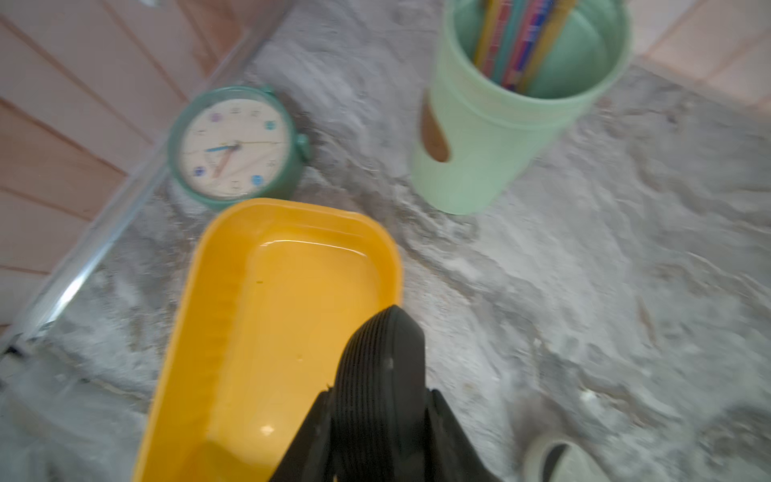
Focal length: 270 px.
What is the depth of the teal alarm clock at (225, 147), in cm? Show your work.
Actual span ≈ 13.2 cm
Opposite edges: (168, 156), (305, 135)
Apparent span = √((305 - 168)² + (156 - 135)²) = 139 px
Distance = focal length × actual span / apparent span = 270 × 13.2 / 139 = 25.6 cm
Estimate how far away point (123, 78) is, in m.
0.293
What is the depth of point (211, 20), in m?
0.345
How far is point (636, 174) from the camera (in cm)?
29.8
